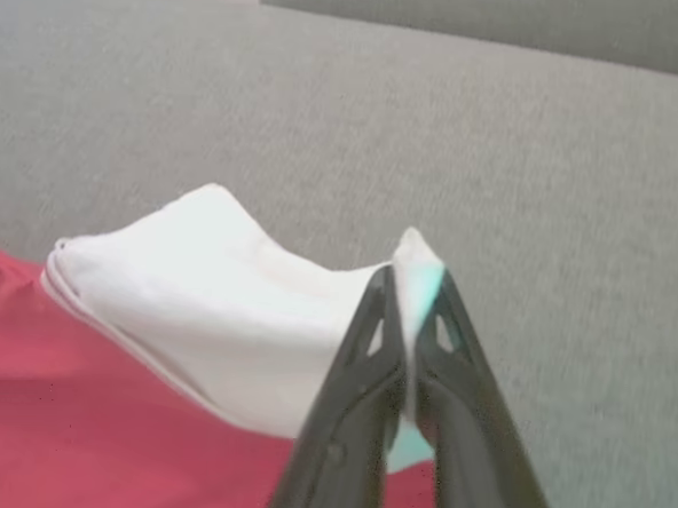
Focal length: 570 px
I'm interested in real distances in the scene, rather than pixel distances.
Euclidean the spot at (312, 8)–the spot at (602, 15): 0.235 m
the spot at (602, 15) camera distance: 0.376 m
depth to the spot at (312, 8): 0.474 m
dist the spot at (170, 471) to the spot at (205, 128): 0.172 m
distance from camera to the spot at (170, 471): 0.221 m
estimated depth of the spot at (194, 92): 0.325 m
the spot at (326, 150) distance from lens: 0.284 m
